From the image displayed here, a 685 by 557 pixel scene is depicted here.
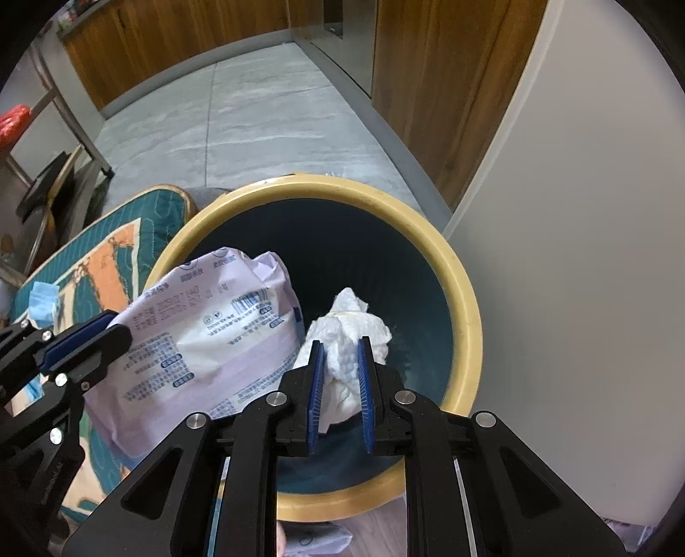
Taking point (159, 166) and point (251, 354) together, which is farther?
point (159, 166)

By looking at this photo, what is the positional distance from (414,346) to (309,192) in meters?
0.166

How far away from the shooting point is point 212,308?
14.0 centimetres

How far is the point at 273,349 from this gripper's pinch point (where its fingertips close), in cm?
4.8

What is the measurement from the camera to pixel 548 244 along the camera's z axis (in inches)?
4.80

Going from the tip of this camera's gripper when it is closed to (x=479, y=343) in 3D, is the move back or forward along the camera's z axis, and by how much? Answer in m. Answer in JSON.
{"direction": "forward", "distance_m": 0.026}

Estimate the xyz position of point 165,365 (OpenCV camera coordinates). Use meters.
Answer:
(-0.099, 0.046, 0.117)

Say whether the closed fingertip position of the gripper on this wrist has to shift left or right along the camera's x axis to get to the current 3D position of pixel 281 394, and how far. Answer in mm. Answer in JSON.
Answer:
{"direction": "left", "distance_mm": 21}

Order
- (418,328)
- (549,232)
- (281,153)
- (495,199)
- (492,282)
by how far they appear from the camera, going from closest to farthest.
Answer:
(549,232), (495,199), (492,282), (418,328), (281,153)

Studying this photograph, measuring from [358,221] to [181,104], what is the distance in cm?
111.3

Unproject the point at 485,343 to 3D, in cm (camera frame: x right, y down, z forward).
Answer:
(13.5, 5.7, 22.0)

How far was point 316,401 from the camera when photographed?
0.082 m

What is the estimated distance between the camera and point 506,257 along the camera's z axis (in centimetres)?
16.4

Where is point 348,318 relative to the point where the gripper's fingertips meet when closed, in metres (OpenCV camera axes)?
(0.002, -0.017, 0.014)

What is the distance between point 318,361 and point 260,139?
691mm

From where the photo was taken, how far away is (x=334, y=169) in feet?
1.830

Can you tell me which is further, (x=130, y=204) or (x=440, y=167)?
(x=440, y=167)

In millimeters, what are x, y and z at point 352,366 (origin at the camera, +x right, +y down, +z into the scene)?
(5, 42, 128)

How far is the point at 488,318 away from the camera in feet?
0.679

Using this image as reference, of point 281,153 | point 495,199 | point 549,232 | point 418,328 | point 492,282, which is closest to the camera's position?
point 549,232

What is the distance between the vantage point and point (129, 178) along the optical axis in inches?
23.46

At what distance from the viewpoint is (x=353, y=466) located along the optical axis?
0.506ft

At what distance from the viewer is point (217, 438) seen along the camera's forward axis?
2.50 inches

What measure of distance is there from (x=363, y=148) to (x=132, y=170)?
754mm

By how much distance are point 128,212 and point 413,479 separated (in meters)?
0.363

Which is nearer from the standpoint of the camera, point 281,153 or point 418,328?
point 418,328
